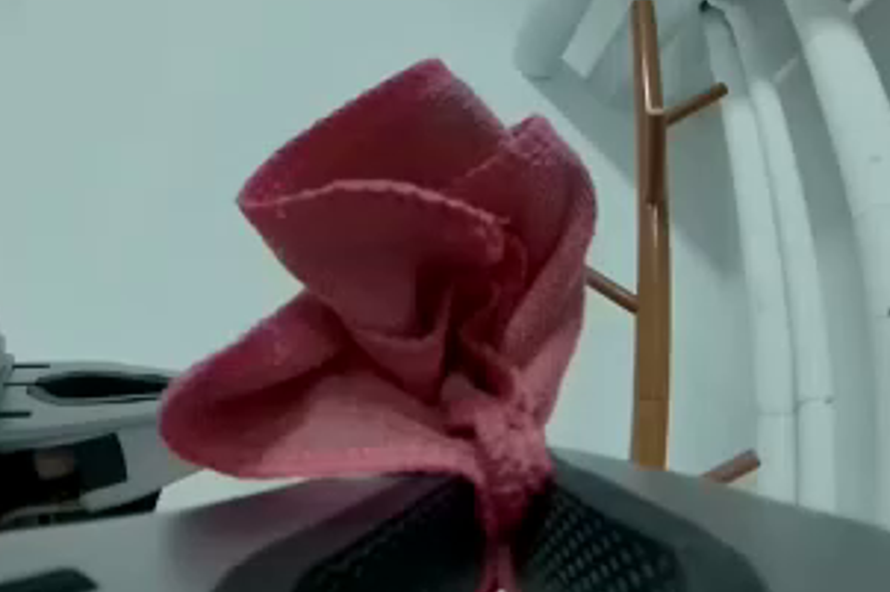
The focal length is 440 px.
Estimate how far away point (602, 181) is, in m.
0.916
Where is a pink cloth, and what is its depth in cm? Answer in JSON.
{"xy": [434, 234], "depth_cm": 9.6}
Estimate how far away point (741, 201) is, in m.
0.608
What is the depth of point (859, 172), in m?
0.418
